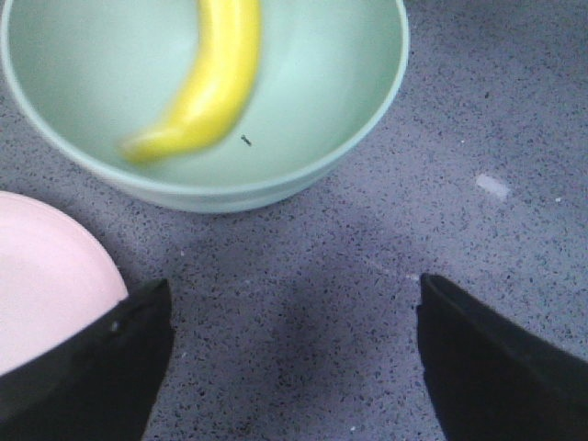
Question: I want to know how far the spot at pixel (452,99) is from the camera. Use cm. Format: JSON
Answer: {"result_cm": 35.0}

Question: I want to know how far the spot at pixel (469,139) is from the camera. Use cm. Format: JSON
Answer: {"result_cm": 33.6}

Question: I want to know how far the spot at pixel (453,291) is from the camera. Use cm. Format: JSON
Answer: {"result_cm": 10.4}

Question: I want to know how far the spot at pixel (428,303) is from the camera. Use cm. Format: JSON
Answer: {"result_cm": 10.6}

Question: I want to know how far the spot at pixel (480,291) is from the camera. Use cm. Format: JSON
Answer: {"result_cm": 28.5}

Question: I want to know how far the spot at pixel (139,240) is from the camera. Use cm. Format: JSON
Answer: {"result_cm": 27.3}

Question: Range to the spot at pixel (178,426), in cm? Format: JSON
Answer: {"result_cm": 23.5}

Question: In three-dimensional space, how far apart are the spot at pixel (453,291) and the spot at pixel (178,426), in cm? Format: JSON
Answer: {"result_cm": 18.9}

